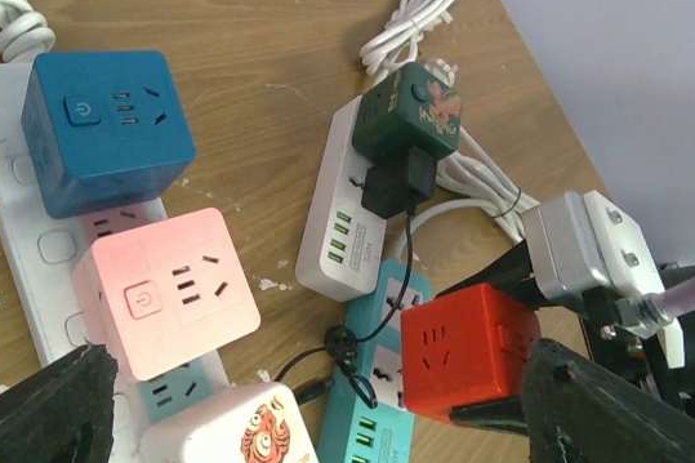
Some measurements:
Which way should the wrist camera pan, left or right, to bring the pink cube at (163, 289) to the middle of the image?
Left.

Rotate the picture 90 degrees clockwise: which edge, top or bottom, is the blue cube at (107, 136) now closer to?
Top.

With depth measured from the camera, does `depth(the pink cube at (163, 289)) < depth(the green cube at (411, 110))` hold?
Yes.

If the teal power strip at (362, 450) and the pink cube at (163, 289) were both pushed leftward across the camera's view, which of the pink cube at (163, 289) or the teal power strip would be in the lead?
The pink cube.

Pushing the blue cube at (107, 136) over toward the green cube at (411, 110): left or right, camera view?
Right.

